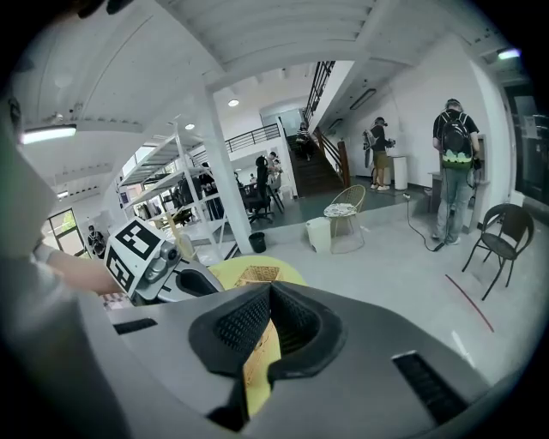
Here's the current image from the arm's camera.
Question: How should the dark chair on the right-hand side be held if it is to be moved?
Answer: Firmly by its frame, lifting evenly.

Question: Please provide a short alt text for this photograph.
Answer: A wide-angle view past a gripper's dark jaws shows a bright, white-walled interior with people, chairs and a staircase.

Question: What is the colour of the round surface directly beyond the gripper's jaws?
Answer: The round surface is yellow.

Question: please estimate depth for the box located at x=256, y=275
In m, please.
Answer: 0.43

